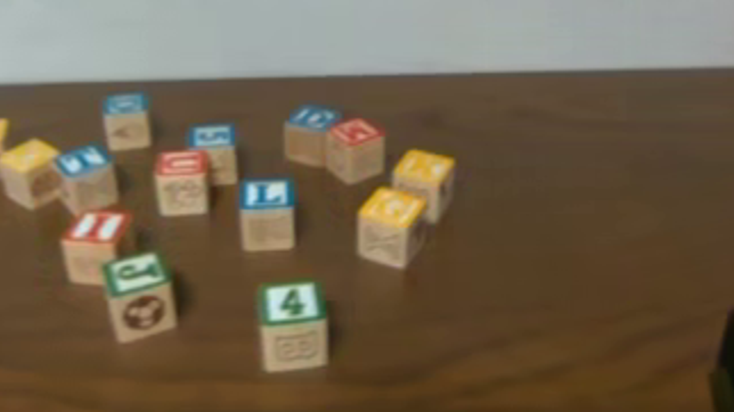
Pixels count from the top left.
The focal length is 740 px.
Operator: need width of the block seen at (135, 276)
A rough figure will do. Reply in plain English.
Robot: 30 mm
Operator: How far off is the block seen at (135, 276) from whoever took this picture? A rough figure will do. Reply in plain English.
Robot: Approximately 372 mm.
